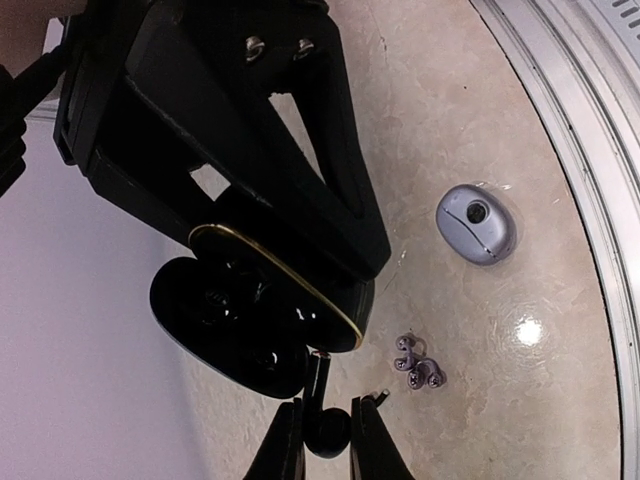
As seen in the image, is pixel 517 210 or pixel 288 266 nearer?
pixel 288 266

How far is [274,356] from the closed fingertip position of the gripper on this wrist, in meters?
0.023

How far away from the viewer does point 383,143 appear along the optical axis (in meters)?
0.317

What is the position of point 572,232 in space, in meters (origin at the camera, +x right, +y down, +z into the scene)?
(0.169, -0.006, 0.197)

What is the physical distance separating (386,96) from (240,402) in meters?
0.465

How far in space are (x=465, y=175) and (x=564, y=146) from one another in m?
0.083

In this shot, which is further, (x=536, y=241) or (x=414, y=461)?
(x=414, y=461)

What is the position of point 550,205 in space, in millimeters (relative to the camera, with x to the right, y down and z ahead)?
(159, -24, 209)

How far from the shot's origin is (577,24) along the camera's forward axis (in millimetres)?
178

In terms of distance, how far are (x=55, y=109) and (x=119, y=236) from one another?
351mm

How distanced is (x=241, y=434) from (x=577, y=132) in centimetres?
57.9

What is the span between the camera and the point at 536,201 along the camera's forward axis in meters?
0.216

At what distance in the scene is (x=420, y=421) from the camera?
27.7cm

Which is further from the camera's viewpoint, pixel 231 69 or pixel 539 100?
pixel 539 100

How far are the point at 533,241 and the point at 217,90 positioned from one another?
9.16 inches

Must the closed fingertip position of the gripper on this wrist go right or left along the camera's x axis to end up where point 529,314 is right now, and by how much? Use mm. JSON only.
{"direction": "right", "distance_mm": 147}

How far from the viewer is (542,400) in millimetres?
203

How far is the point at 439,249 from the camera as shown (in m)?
0.274

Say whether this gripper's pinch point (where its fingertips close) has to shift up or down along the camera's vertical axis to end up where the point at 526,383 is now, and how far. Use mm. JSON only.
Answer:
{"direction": "down", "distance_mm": 54}

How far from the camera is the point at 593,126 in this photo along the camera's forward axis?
0.182 metres

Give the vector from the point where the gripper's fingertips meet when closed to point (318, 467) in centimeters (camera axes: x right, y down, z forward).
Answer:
(-0.4, 22.5, 27.6)

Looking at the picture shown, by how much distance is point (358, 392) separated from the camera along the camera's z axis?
331 millimetres

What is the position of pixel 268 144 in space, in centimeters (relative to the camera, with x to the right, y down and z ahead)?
(-1.1, -1.9, 6.9)

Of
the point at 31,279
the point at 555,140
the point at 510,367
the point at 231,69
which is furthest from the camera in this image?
the point at 31,279

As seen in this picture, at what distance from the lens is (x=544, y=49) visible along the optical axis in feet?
0.663

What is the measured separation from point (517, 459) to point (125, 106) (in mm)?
317

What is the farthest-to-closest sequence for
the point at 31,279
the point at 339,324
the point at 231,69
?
the point at 31,279, the point at 339,324, the point at 231,69
